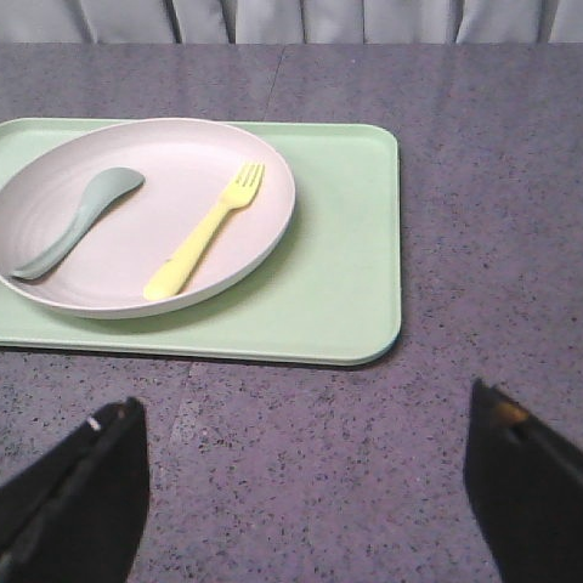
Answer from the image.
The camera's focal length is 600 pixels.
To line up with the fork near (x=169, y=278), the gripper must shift left.
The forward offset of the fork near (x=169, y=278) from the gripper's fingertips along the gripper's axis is 28.0 centimetres.
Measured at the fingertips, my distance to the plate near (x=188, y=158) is 42.9 centimetres.
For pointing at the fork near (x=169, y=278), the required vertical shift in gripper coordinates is down.
